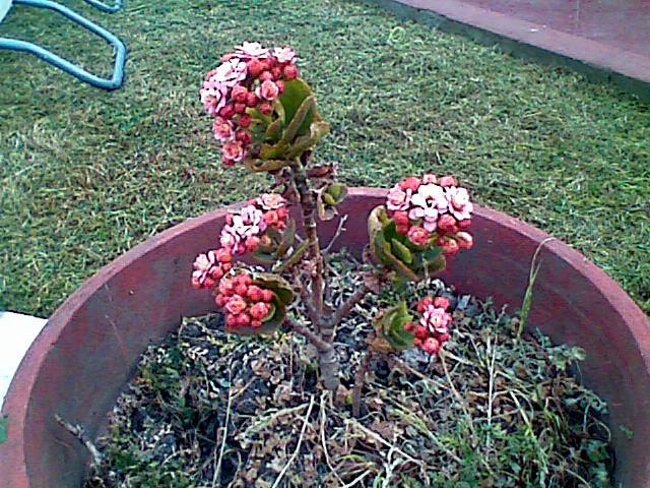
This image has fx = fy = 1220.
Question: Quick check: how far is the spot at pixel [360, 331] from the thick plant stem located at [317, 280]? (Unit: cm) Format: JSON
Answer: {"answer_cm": 13.6}

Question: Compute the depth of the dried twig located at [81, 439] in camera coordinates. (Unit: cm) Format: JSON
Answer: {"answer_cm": 87.9}

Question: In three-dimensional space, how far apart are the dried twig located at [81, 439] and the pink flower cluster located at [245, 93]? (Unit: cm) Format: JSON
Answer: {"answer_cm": 30.5}

